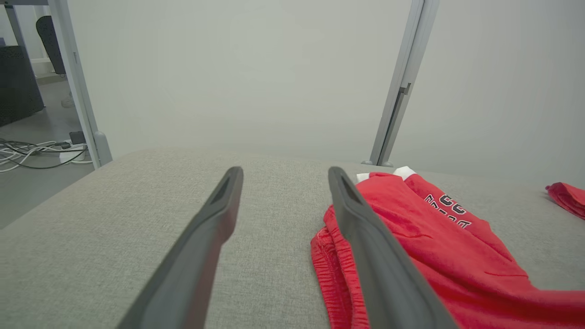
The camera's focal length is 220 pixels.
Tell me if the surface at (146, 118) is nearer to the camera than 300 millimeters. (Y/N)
N
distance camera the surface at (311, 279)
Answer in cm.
It's about 21.8 centimeters away.
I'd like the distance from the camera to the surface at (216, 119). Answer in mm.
That's 761 millimeters.
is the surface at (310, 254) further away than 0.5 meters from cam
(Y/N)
N
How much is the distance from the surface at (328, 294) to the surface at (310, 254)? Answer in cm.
Just about 5.0 centimeters.
